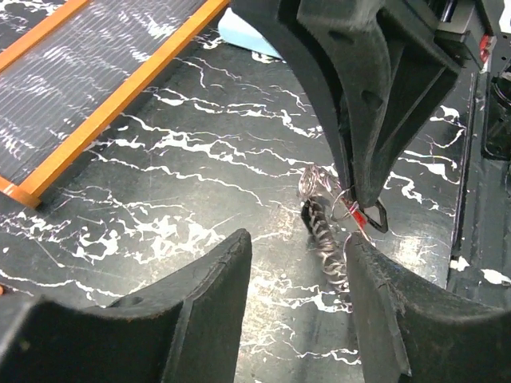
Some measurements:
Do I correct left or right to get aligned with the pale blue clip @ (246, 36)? left
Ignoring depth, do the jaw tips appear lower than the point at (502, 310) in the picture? no
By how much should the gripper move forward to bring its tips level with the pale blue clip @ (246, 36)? 0.349 m
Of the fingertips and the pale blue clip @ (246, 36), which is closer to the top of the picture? the pale blue clip @ (246, 36)
